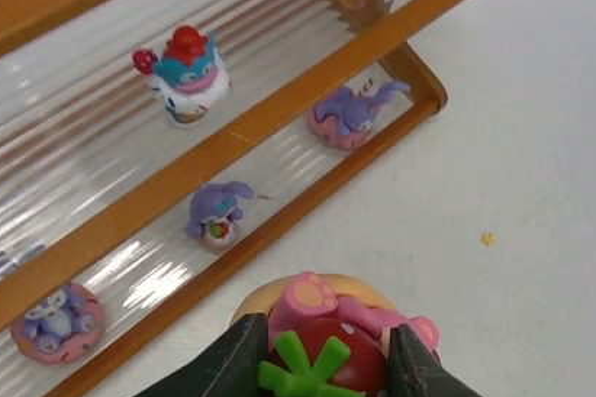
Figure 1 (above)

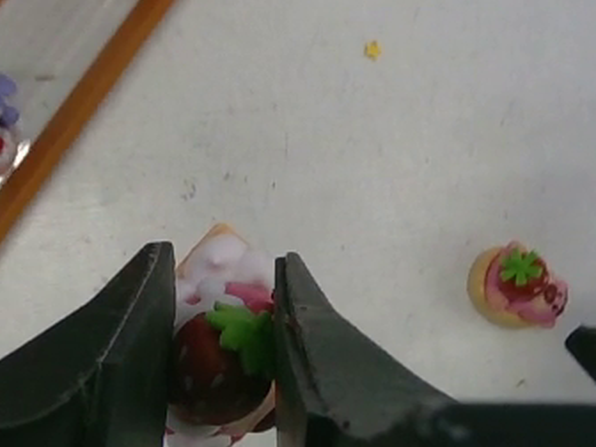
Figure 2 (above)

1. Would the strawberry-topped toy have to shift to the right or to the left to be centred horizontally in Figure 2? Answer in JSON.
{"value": "left"}
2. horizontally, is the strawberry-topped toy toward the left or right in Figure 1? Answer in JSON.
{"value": "left"}
